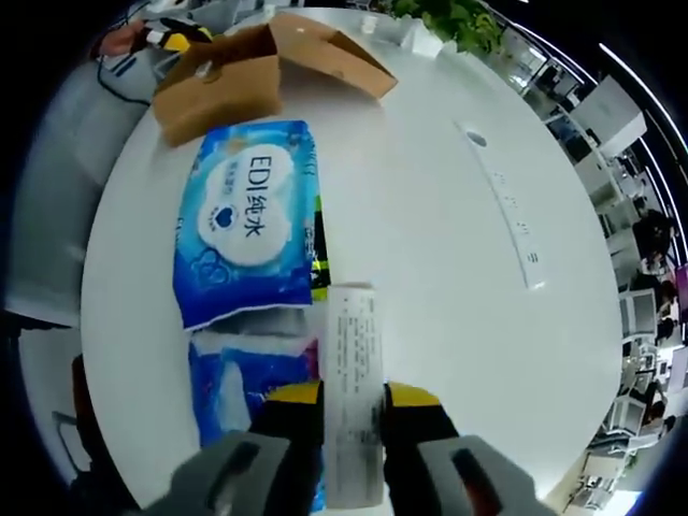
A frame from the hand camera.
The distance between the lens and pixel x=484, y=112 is 13.2 in.
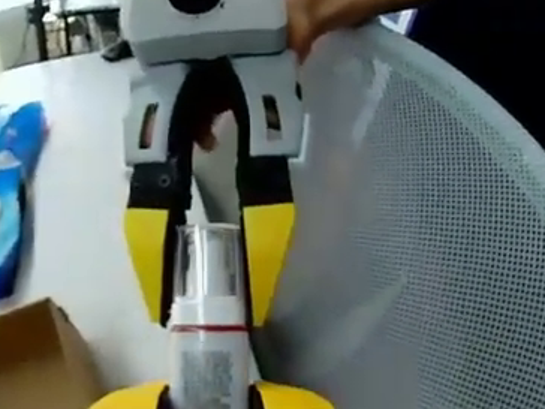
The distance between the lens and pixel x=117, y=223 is 12.5 in.
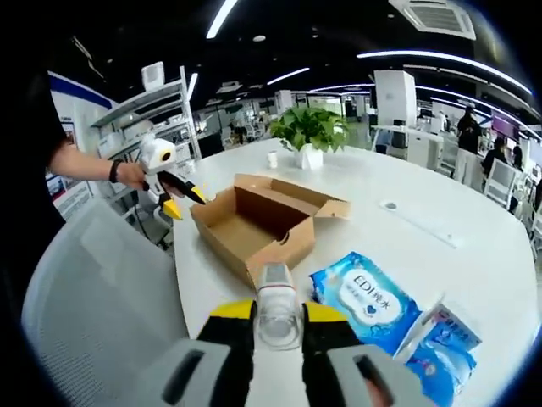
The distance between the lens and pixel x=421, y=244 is 12.6 in.
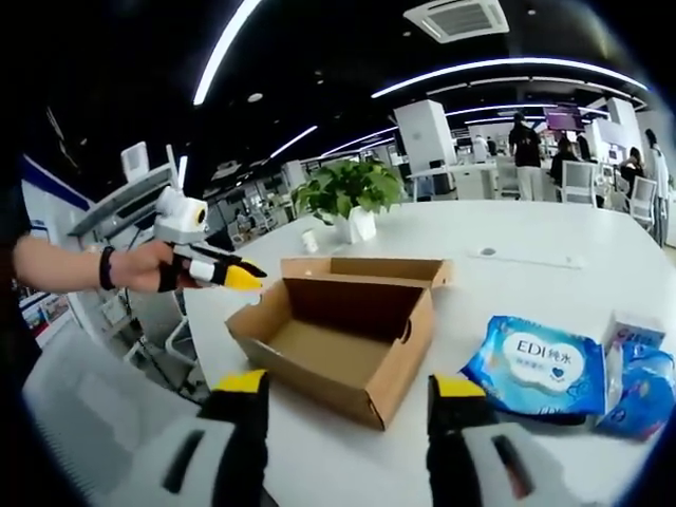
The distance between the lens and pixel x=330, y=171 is 24.7 in.
